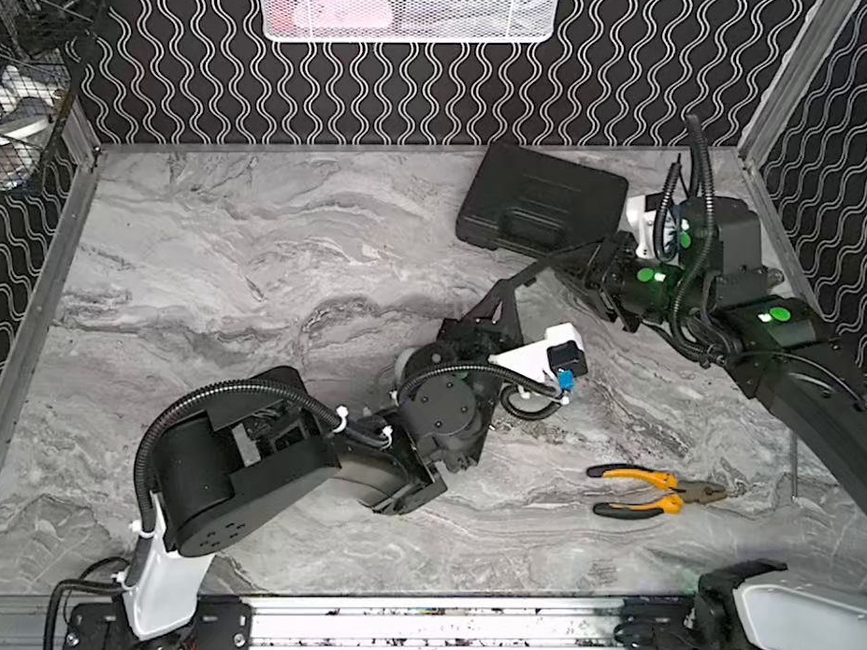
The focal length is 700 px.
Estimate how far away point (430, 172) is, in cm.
120.2
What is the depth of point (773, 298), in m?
0.62
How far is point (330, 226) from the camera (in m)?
1.13
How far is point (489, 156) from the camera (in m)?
1.15
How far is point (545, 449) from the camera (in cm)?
90.1
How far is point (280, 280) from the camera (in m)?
1.06
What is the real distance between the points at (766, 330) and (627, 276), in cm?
15.1
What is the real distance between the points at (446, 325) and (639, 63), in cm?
64.3
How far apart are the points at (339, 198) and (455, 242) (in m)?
0.21
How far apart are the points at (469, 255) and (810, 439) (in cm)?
60.9
